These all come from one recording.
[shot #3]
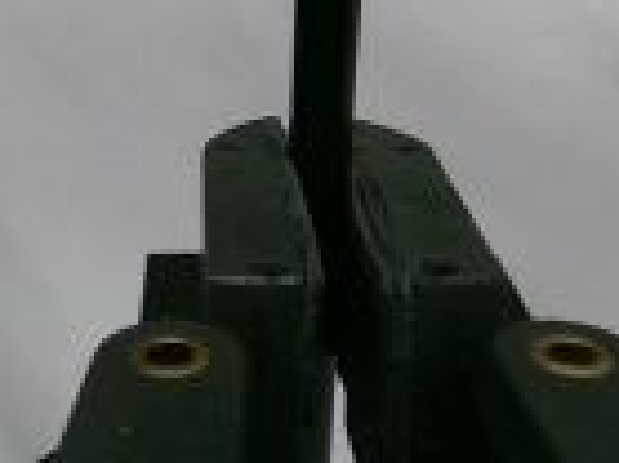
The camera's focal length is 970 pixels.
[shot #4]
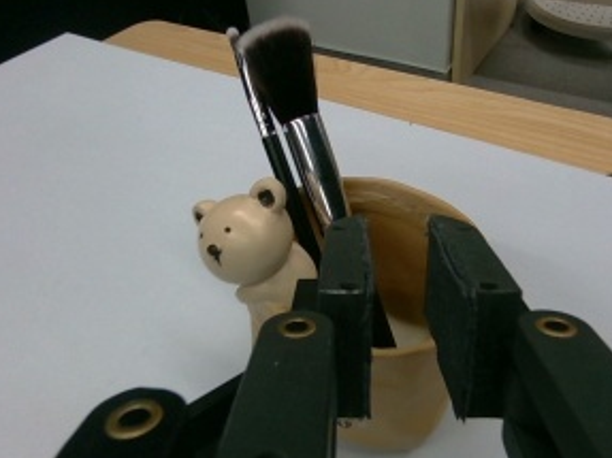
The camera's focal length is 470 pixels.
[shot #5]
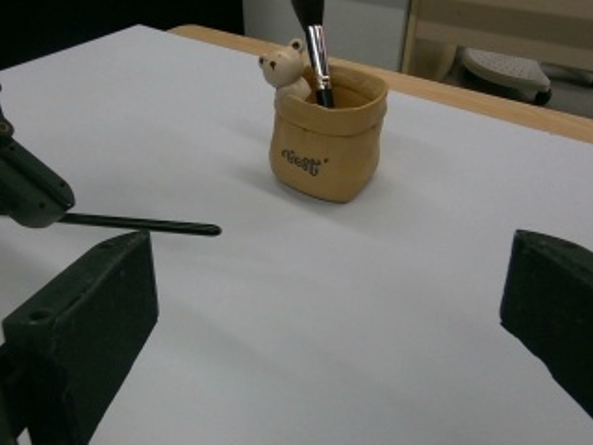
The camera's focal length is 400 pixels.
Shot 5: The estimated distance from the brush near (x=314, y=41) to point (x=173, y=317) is 0.211 metres.
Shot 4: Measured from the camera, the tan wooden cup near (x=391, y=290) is 0.199 metres away.
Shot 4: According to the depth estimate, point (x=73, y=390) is 0.215 metres from the camera.
